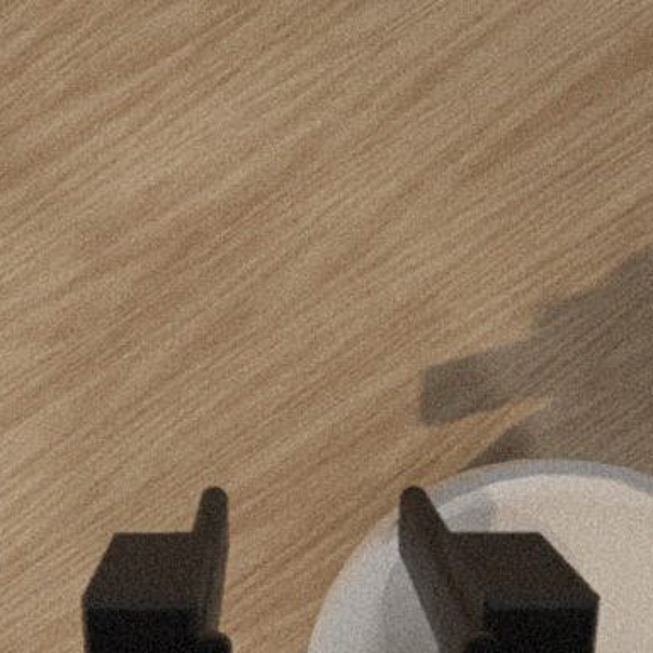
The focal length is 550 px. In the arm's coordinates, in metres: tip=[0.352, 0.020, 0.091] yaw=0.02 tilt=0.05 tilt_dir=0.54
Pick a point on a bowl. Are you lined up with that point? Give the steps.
Bowl: at (580, 517)
Spot straight below the gripper: (296, 459)
Offset right in the image ≈ 0.080 m
Offset up in the image ≈ -0.015 m
Image right, in the arm's axes = (cos(yaw), sin(yaw)) = (cos(0.02), sin(0.02)) = (1.000, 0.020)
Image up, in the arm's axes = (-sin(yaw), cos(yaw)) = (-0.020, 1.000)
Move = offset right × image right + offset up × image up = 0.080 × (1.000, 0.020) + (-0.015) × (-0.020, 1.000) = (0.080, -0.013) m
Goal = tip + move = (0.352, 0.020) + (0.080, -0.013) = (0.432, 0.007) m
Length of the move = √(0.080² + (-0.013)²) = 0.081 m
Lined up (within 0.02 m)? 0.081 ≥ 0.02, so no
